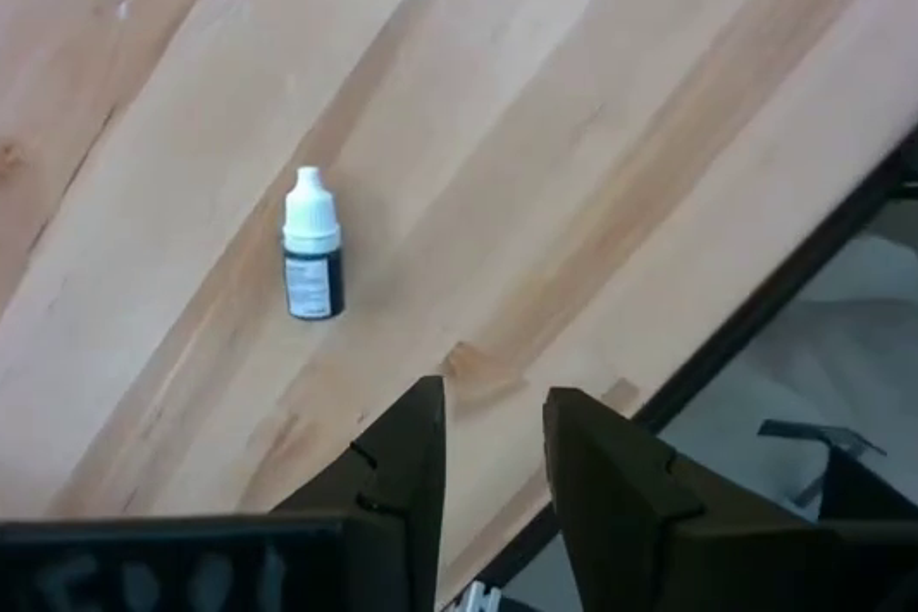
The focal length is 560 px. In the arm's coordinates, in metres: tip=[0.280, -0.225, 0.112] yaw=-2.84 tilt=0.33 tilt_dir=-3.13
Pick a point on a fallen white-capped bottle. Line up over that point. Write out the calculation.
Fallen white-capped bottle: at (312, 245)
Spot straight below the gripper: (392, 246)
Offset right in the image ≈ -0.028 m
Offset up in the image ≈ 0.008 m
Image right, in the arm's axes = (cos(yaw), sin(yaw)) = (cos(-2.84), sin(-2.84)) = (-0.955, -0.297)
Image up, in the arm's axes = (-sin(yaw), cos(yaw)) = (0.297, -0.955)
Move = offset right · image right + offset up · image up = -0.028 · (-0.955, -0.297) + 0.008 · (0.297, -0.955) = (0.029, 0.001) m
New position = tip + move = (0.280, -0.225) + (0.029, 0.001) = (0.309, -0.224) m
Length of the move = √(0.029² + 0.001²) = 0.029 m
Lined up already (within 0.02 m)? 0.029 ≥ 0.02, so no
